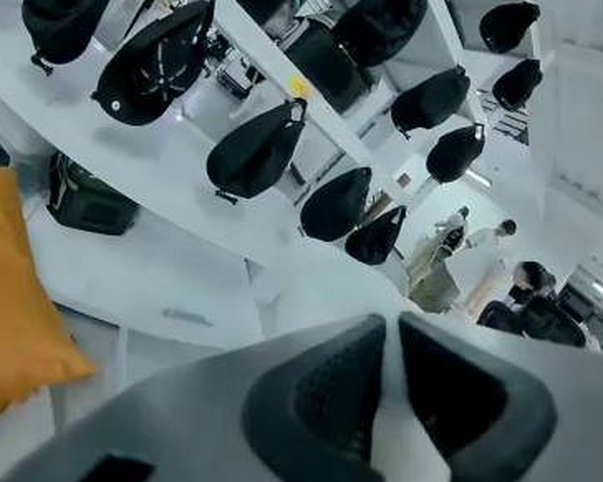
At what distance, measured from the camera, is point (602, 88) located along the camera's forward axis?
74.4 centimetres

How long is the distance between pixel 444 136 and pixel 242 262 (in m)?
1.173

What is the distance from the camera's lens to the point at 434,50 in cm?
53.3

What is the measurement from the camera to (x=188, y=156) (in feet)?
2.535

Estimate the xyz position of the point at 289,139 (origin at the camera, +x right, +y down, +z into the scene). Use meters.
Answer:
(-0.034, -0.213, 0.521)

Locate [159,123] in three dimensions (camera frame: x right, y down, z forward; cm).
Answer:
(-47.2, -34.5, 74.8)

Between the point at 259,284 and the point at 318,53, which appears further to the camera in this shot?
the point at 259,284

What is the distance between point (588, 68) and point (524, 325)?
6.096 feet

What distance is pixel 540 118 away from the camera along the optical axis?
1.503 metres

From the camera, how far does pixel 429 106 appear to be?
0.505 meters

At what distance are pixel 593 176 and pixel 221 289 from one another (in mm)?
3677

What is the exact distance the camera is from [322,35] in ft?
1.758

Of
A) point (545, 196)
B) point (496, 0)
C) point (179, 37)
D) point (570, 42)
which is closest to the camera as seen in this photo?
point (179, 37)

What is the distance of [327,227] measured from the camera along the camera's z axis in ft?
2.261

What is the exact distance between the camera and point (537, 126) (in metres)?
1.610

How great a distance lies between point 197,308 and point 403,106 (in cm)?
99.1

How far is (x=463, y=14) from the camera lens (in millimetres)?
656

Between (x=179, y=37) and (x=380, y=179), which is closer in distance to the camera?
(x=179, y=37)

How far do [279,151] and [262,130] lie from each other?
6.2 centimetres

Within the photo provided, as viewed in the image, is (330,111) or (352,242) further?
(352,242)

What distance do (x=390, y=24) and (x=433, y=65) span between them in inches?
15.20

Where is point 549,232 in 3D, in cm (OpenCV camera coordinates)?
(412.3, 5.4, 291.0)

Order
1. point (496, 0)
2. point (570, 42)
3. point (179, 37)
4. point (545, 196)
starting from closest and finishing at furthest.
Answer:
point (179, 37)
point (496, 0)
point (570, 42)
point (545, 196)
